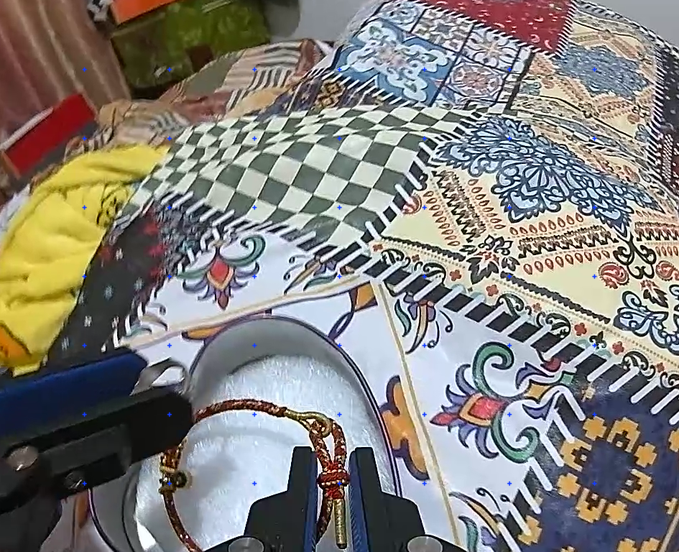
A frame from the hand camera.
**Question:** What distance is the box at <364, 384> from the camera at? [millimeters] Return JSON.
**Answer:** {"answer_mm": 163}

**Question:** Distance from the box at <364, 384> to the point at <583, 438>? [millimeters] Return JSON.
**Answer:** {"answer_mm": 88}

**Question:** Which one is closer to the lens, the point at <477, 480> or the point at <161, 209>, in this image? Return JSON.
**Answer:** {"answer": "point at <477, 480>"}

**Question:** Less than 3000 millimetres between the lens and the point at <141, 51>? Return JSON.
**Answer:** {"answer": true}

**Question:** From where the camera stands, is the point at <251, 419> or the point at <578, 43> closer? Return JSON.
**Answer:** {"answer": "point at <251, 419>"}

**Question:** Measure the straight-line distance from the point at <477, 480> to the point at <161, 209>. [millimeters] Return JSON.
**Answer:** {"answer_mm": 225}

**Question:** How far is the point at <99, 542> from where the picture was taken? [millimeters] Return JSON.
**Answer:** {"answer_mm": 123}

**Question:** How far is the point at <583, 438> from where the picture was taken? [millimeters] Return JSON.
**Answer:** {"answer_mm": 141}

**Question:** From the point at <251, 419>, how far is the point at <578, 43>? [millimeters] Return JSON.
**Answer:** {"answer_mm": 620}

